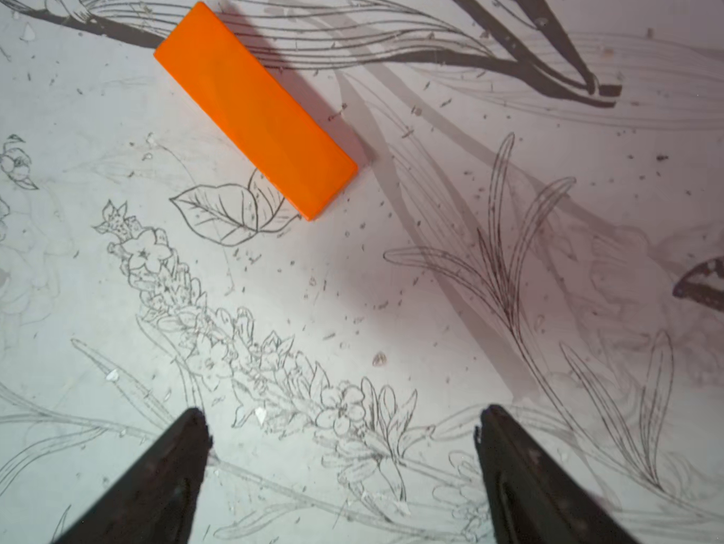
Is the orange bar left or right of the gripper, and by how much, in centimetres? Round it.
left: 3 cm
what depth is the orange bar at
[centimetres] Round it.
approx. 14 cm
